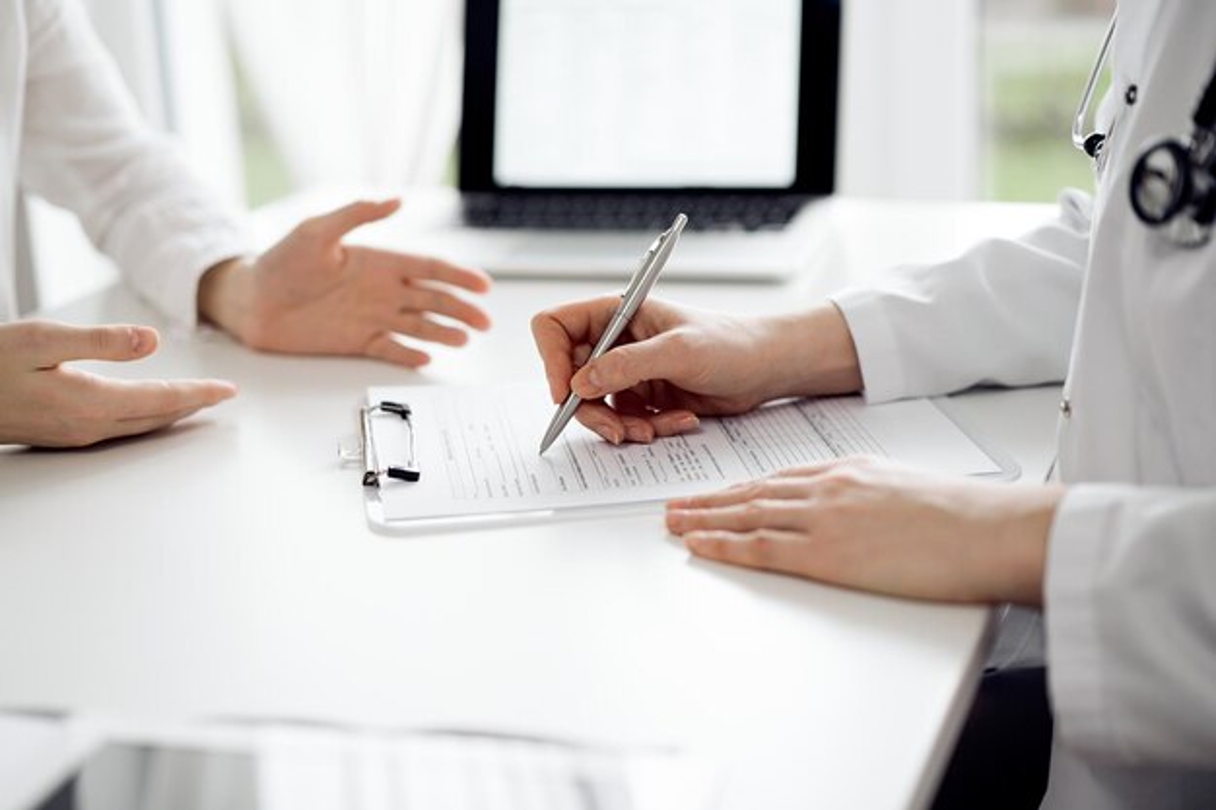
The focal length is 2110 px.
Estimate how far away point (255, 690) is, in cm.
82.4
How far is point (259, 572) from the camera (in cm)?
90.7
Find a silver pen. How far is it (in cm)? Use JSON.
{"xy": [622, 315], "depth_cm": 102.4}
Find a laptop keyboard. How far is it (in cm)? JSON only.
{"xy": [634, 210], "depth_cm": 148.9}
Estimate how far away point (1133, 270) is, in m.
0.917
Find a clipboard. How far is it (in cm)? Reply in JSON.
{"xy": [603, 478], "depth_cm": 99.0}
